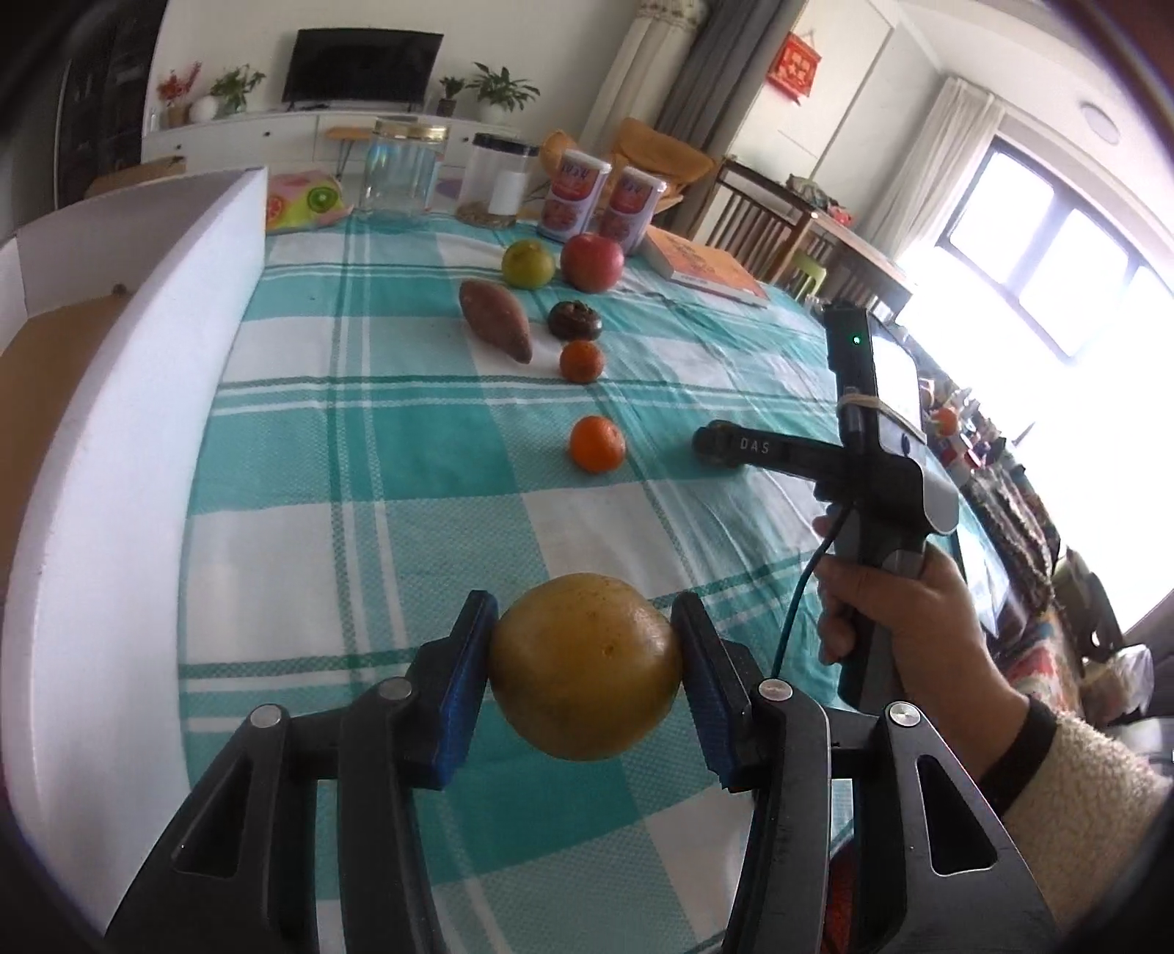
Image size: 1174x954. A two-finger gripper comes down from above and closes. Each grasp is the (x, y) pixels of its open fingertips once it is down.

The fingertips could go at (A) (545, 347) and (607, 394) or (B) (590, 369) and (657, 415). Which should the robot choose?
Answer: A

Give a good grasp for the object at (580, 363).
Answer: [[539, 360], [616, 379]]

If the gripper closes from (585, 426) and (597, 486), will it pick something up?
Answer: Yes

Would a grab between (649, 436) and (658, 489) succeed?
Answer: No

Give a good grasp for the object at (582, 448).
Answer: [[537, 440], [640, 454]]

